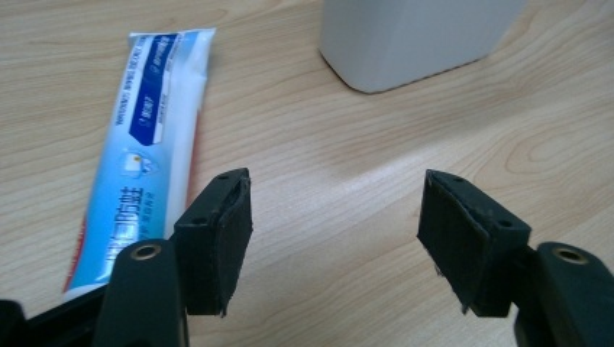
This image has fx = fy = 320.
1. So how far is the spot at (126, 229) from the toothpaste tube @ (141, 145)? Round it.
0.04 meters
2. The spot at (459, 100) — depth? Round it.
0.23 meters
3. Quick one: how much further out is the toothpaste tube @ (141, 145) than the spot at (126, 229)? Round it.
0.02 meters
4. Is the spot at (507, 58) farther from the camera than the spot at (49, 285), or is it the other way around?
the spot at (507, 58)
5. Find the distance between the spot at (374, 302) and the camera. Round it.
0.15 meters
